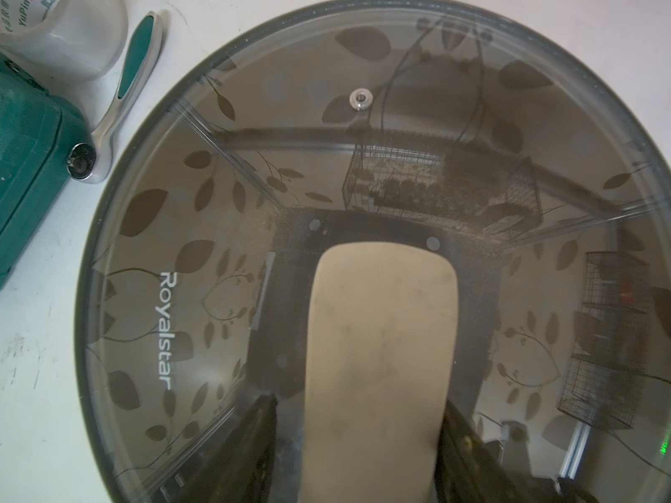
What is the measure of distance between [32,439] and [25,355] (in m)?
0.074

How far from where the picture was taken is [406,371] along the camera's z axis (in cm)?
7.7

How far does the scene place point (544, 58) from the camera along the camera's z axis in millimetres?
127

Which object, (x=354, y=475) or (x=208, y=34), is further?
(x=208, y=34)

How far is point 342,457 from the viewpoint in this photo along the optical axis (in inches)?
3.17

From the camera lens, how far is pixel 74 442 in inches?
10.64

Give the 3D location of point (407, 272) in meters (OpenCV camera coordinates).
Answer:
(0.021, 0.005, 0.078)

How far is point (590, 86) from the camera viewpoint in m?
0.125

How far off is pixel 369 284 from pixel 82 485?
14.04 inches

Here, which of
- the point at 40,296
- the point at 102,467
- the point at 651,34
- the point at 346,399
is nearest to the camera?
the point at 346,399

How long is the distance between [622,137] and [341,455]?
7.01 inches

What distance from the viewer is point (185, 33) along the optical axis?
0.259 meters

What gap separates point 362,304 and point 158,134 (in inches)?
5.72

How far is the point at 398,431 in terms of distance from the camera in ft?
0.256

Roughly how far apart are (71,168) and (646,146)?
1.283 feet

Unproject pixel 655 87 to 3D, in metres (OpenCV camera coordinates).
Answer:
(0.258, -0.124, 0.209)

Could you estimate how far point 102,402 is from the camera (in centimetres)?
15.6

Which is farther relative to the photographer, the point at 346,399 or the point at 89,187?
the point at 89,187

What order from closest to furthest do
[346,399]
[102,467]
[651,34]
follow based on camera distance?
[346,399], [102,467], [651,34]

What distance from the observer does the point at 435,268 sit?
0.078m

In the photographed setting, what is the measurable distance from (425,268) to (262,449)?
63mm

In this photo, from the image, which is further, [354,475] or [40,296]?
[40,296]

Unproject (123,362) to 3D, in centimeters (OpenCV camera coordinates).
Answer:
(-11.8, 5.9, 16.6)
